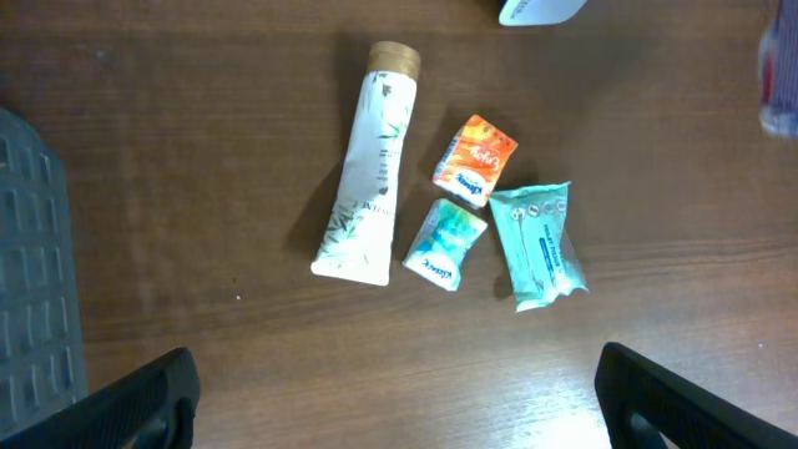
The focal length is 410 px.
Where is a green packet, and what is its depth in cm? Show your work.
Position in the image: (530, 207)
Edges: (528, 187), (548, 304)
Apparent size = √((548 - 528)² + (304 - 187)²) = 119 px
Real size ≈ 11.5 cm
Distance from the camera = focal length · real size / apparent size = 410 · 11.5 / 119 = 39.6 cm
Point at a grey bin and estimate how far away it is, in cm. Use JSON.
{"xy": [43, 368], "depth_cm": 26.3}
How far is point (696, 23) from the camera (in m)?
0.483
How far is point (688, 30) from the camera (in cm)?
48.0
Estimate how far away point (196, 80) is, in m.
0.359
